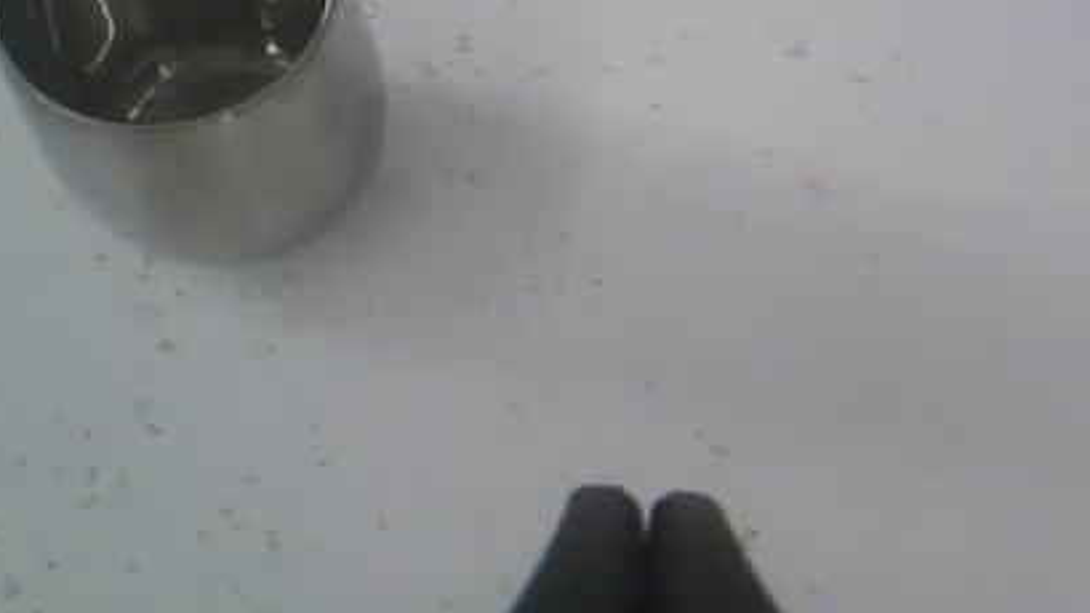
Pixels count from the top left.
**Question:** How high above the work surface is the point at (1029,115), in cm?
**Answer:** 0.0 centimeters.

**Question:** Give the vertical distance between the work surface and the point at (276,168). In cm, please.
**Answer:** 5.5 centimeters.

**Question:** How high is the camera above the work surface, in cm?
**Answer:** 30.5 centimeters.

